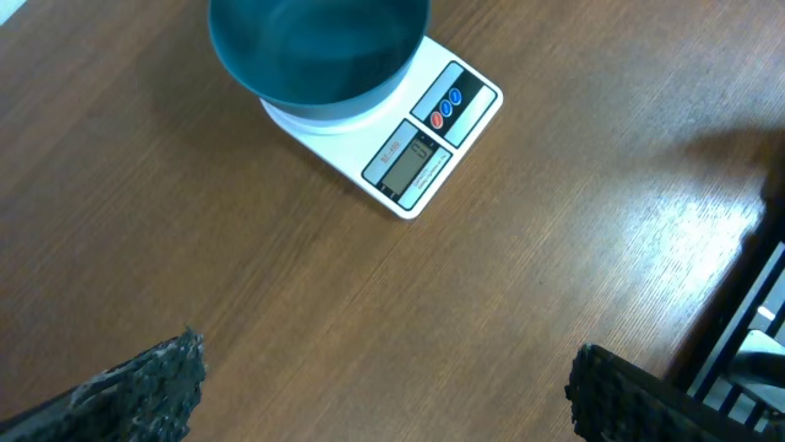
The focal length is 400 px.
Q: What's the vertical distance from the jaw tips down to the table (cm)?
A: 26.2 cm
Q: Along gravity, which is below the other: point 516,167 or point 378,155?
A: point 516,167
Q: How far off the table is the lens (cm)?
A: 36.2 cm
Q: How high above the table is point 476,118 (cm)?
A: 1.6 cm
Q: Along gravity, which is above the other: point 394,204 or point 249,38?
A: point 249,38
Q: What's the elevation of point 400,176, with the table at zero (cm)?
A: 1.8 cm
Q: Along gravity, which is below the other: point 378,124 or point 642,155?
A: point 642,155
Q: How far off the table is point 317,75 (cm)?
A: 3.9 cm
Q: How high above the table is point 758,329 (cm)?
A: 2.0 cm
